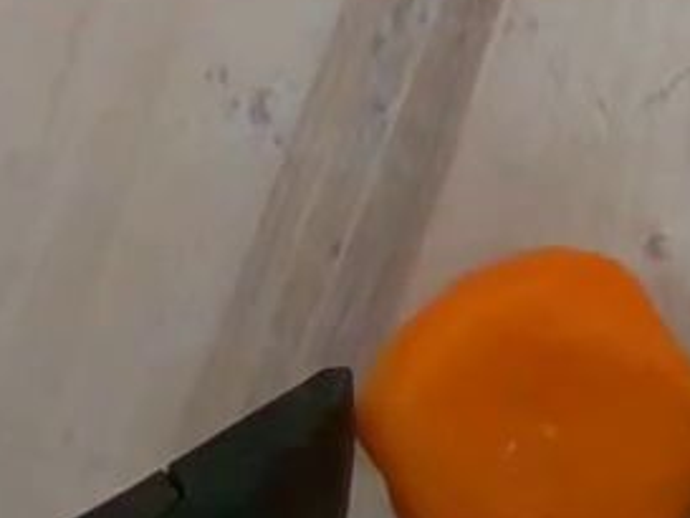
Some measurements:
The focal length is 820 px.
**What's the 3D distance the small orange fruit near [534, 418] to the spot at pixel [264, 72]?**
7.3cm

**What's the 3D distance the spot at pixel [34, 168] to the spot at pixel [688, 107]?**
10.2cm

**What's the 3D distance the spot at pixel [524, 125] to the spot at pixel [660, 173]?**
2.1cm

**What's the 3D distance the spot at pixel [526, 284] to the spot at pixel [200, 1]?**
7.7cm

